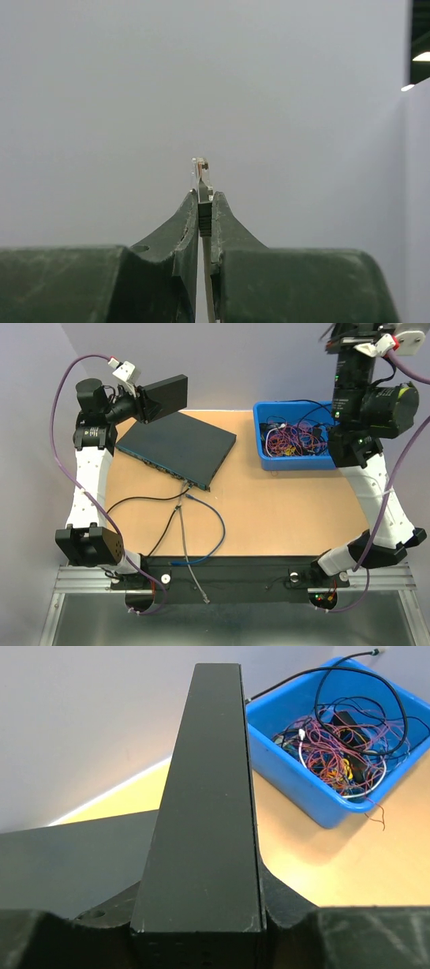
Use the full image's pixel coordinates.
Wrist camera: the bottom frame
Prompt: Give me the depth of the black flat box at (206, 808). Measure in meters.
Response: about 0.096 meters

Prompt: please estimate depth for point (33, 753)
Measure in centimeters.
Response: about 47.3 centimeters

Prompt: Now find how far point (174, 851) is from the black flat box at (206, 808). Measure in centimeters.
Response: about 1.9 centimeters

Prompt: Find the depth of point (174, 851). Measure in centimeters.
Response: about 8.3 centimeters

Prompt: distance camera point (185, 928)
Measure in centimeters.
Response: about 6.6 centimeters

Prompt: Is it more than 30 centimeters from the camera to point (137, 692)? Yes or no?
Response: yes

